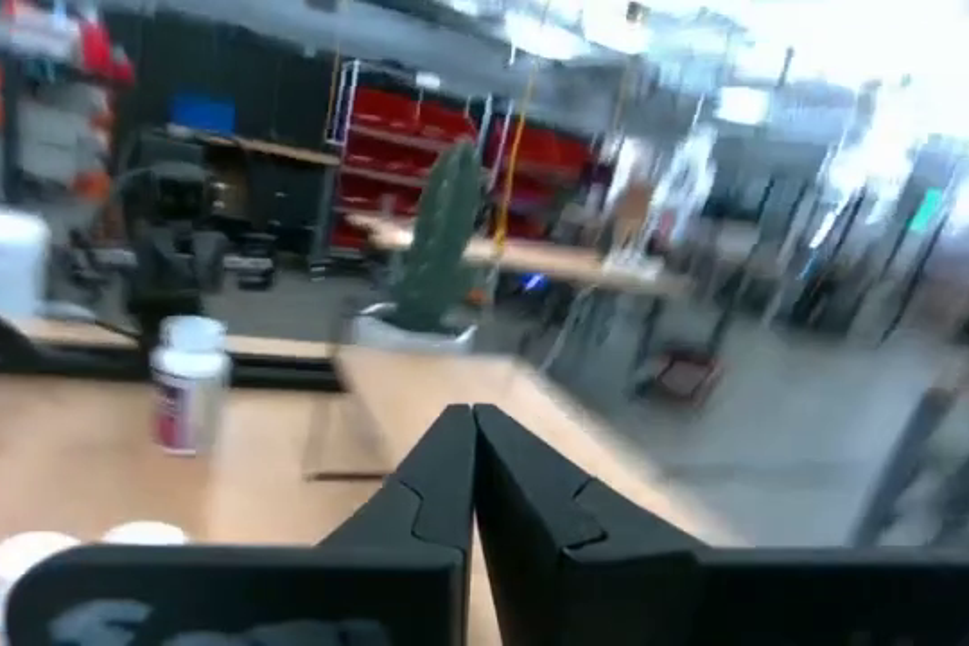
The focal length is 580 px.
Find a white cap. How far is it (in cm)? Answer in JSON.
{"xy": [189, 332], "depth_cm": 55.1}
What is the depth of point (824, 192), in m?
4.18
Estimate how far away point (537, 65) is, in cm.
418.7
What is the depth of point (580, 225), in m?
4.13
